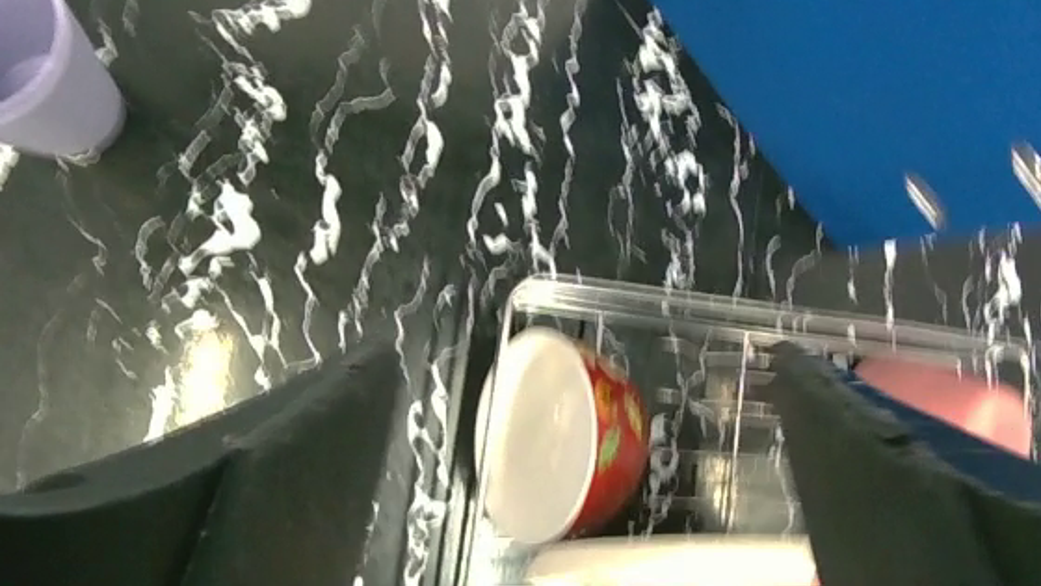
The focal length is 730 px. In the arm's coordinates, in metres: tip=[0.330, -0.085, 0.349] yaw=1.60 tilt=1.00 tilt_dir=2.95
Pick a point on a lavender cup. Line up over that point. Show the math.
Lavender cup: at (60, 97)
Going straight down, the gripper lands at: (426, 332)
Gap right in the image ≈ -0.175 m
Gap up in the image ≈ 0.105 m
Image right, in the arm's axes = (cos(yaw), sin(yaw)) = (cos(1.60), sin(1.60)) = (-0.029, 1.000)
Image up, in the arm's axes = (-sin(yaw), cos(yaw)) = (-1.000, -0.029)
Move = gap right × image right + gap up × image up = -0.175 × (-0.029, 1.000) + 0.105 × (-1.000, -0.029) = (-0.100, -0.178) m
Target = tip + move = (0.330, -0.085) + (-0.100, -0.178) = (0.230, -0.263) m
Distance to move = √((-0.100)² + (-0.178)²) = 0.204 m
Lined up to begin with (within 0.02 m)? 0.204 ≥ 0.02, so no
